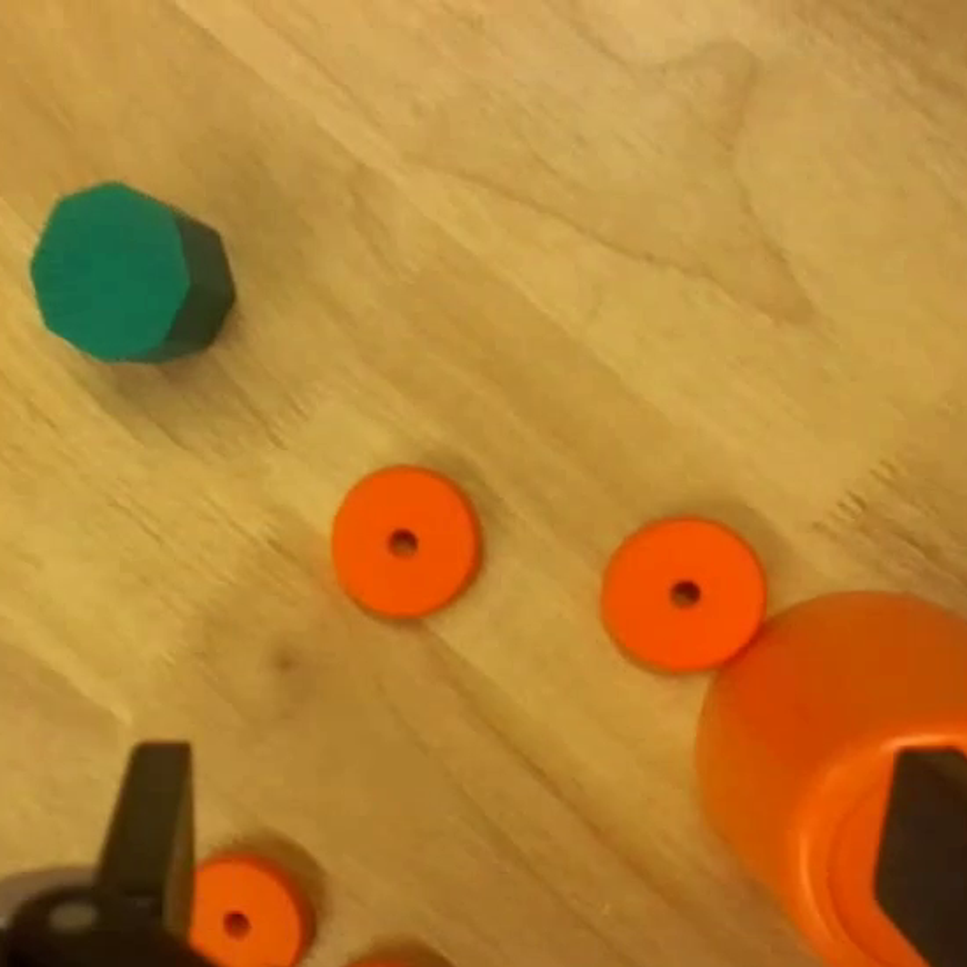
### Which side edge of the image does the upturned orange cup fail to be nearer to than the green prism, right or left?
Left

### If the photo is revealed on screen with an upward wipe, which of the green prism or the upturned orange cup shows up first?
The upturned orange cup

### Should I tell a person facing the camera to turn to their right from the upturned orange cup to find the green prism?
Yes

